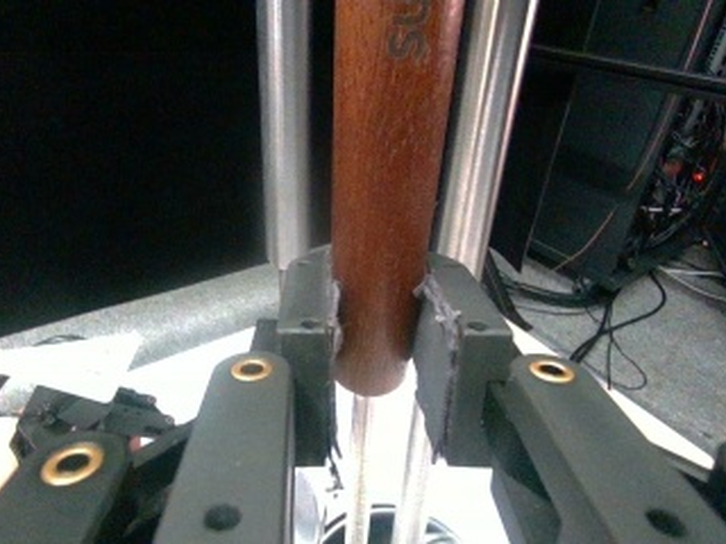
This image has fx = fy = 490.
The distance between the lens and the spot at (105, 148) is 105 cm.
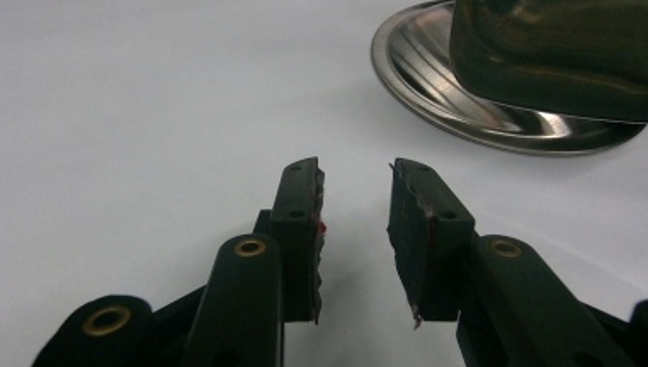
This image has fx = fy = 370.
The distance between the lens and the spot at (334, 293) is 12 cm.
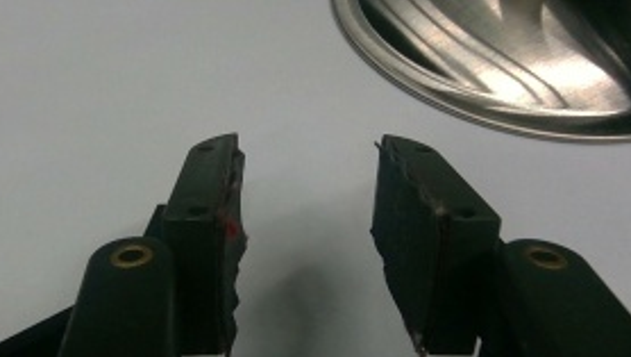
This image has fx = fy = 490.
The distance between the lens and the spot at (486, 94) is 16 cm.
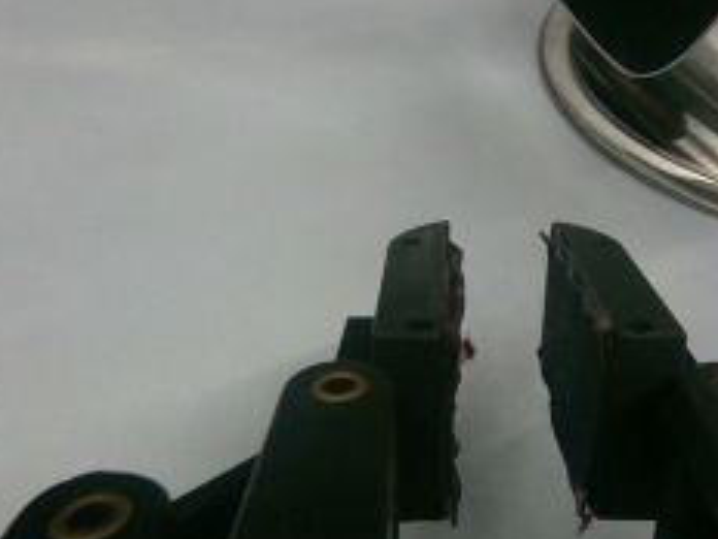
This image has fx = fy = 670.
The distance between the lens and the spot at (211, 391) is 13 cm.
